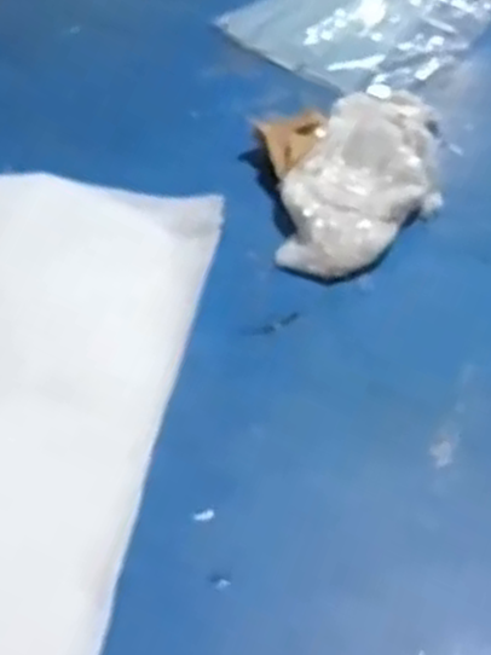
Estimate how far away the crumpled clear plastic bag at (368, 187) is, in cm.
73.2
